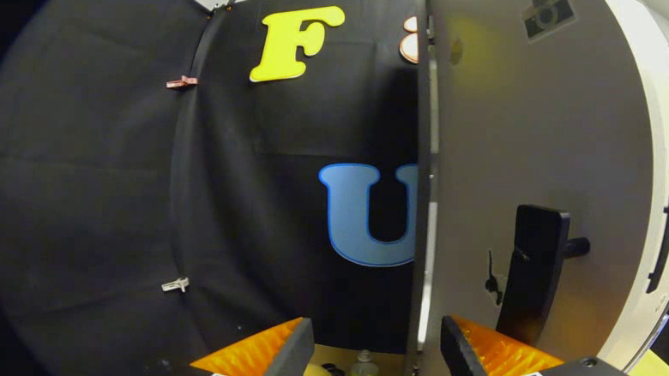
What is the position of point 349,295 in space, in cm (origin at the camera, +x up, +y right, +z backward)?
(-33.2, 3.3, -69.1)

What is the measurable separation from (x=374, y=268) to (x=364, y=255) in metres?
0.05

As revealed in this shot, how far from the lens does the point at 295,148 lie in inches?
28.21

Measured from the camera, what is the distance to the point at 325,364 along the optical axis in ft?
2.00

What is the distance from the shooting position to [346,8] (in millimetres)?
689

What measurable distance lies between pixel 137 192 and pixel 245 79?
487 mm

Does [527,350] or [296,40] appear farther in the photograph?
[296,40]

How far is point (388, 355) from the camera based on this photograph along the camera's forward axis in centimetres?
66.5

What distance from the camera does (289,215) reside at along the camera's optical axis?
2.366ft

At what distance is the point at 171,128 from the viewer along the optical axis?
719 millimetres

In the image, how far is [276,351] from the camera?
0.334ft

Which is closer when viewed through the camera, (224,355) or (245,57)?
(224,355)

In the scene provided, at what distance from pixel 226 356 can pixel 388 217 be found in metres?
0.60

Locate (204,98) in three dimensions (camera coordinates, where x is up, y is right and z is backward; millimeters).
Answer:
(319, -421, -759)

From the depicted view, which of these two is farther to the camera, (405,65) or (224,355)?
(405,65)

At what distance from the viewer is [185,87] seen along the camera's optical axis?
0.74 meters

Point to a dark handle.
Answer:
(533,271)

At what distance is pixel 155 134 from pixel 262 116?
335mm
